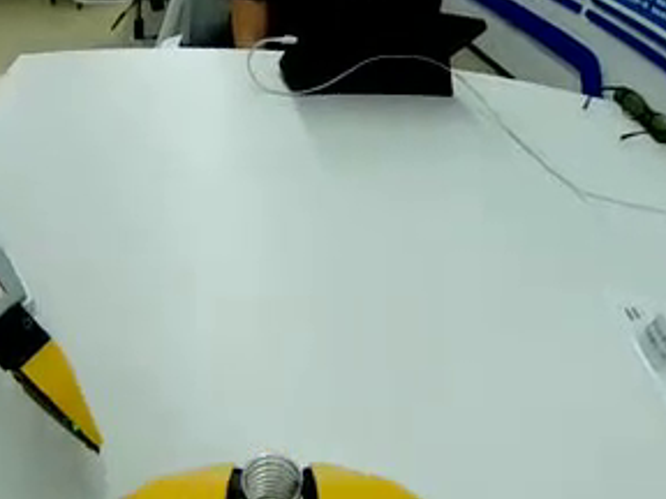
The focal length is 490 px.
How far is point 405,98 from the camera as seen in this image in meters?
0.580

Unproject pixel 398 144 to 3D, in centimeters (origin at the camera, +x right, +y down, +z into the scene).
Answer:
(6.8, -10.6, 48.8)

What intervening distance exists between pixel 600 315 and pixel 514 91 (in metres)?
0.459

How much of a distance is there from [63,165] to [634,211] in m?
0.608

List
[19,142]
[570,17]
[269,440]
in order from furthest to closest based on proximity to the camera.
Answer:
[570,17], [19,142], [269,440]

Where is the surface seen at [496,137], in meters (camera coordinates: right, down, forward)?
(0.198, -0.132, 0.553)

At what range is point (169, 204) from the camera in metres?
0.351

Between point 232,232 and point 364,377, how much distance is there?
0.466 ft

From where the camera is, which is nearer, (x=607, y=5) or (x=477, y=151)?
(x=477, y=151)

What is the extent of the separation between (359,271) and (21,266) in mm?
232

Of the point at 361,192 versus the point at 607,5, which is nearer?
the point at 361,192

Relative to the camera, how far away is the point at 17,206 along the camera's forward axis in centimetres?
31.5

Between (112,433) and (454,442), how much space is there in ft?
0.603

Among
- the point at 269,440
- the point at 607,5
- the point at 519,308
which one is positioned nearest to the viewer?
the point at 269,440

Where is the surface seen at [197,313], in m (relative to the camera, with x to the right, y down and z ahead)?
(-0.081, 0.039, 0.284)

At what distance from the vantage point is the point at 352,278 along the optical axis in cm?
33.3

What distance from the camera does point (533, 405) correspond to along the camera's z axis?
0.926ft

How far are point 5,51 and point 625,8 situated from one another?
11.135 ft

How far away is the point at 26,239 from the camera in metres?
0.295

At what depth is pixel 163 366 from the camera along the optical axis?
0.828 ft

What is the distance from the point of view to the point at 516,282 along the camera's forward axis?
365mm

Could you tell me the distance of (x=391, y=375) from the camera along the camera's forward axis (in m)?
0.281

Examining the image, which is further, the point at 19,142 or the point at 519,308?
the point at 19,142
